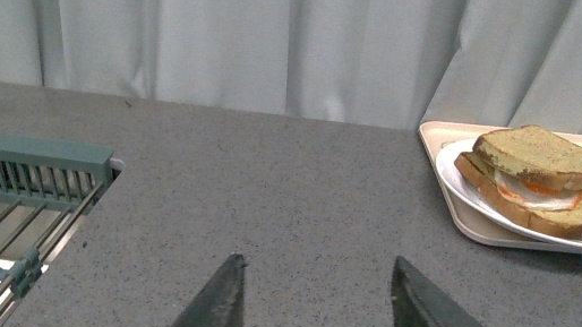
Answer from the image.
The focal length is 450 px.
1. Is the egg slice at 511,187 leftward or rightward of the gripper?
Right.
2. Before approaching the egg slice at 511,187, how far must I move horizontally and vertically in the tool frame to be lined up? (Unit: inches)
Right: 9.5 inches; down: 6.5 inches.
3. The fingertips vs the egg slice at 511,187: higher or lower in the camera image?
Lower.
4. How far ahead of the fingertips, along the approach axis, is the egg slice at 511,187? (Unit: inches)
Approx. 12.8 inches.
